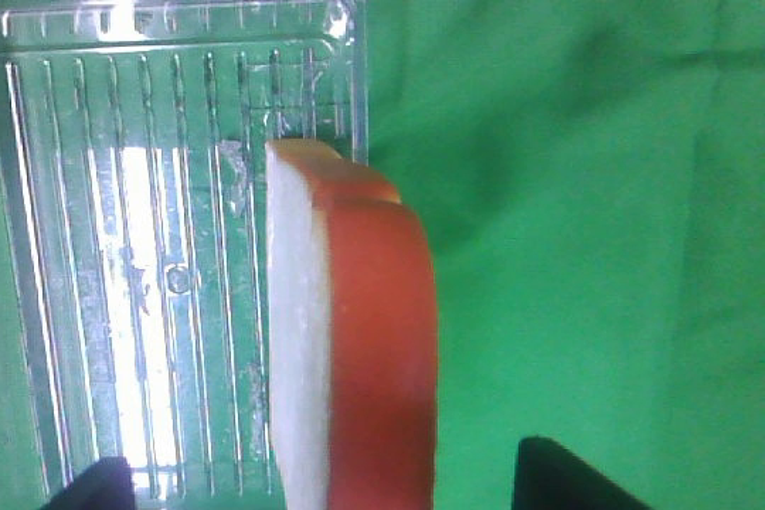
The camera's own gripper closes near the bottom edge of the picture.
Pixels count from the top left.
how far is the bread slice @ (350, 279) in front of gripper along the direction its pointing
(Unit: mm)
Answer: about 16 millimetres
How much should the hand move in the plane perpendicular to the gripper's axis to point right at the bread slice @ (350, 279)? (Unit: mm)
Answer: right by 7 millimetres, up by 34 millimetres
